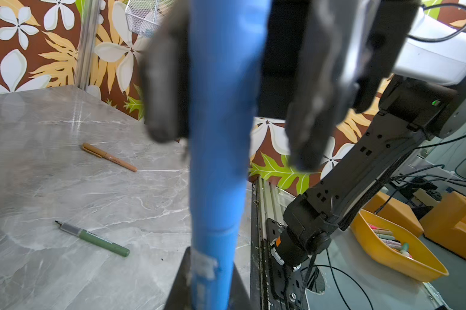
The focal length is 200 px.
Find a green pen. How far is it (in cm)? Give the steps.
Position in the image: (81, 232)
Edge pixels: (55, 221), (128, 254)
Size in the image = sqrt((128 - 55)**2 + (254 - 221)**2) = 80 px
Real size ~ 12.5 cm
Distance from the camera = focal length * real size / size in the image = 200 * 12.5 / 80 = 31.2 cm
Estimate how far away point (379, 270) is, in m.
0.58
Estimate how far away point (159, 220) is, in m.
0.40
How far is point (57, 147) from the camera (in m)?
0.45
